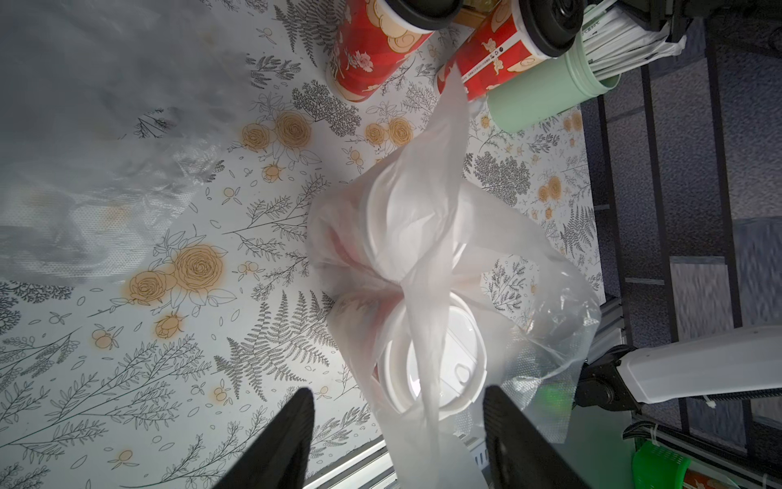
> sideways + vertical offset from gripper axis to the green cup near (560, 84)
right: 23.0 centimetres / up: 10.1 centimetres
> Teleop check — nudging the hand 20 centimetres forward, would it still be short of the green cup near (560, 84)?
yes
